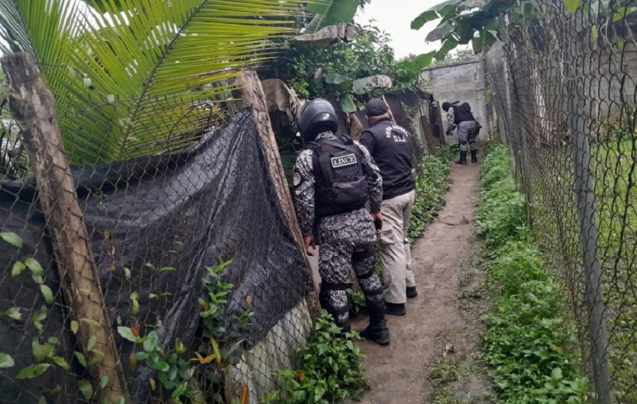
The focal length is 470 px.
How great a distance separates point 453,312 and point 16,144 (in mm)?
3479

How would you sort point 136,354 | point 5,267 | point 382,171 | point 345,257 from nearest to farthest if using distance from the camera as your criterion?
point 5,267 → point 136,354 → point 345,257 → point 382,171

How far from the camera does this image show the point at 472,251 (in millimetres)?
5691

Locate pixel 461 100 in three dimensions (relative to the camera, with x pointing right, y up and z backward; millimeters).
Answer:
(4467, 3177, -14781)

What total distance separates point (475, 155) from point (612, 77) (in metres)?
11.4

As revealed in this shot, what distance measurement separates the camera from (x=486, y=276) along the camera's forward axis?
183 inches

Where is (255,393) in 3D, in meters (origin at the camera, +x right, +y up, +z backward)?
(-0.35, -1.07, -2.65)

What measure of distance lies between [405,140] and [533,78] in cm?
135

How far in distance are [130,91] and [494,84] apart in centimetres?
752

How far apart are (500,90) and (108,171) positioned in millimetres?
6972

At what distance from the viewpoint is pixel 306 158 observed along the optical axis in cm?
360

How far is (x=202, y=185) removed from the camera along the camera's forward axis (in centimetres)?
250

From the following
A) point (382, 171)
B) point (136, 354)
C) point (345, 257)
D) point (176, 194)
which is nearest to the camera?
point (136, 354)

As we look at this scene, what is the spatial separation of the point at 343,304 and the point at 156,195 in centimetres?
193

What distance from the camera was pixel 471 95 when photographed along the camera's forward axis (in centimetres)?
1457

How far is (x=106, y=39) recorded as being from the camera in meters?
2.12

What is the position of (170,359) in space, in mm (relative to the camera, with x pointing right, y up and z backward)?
(-611, -651, -1950)

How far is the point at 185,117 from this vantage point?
8.35 ft

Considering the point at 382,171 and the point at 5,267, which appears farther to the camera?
the point at 382,171

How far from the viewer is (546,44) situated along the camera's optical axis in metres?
2.57

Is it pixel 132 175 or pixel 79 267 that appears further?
pixel 132 175

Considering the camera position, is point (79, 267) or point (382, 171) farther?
point (382, 171)

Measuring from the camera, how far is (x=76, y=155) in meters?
2.22
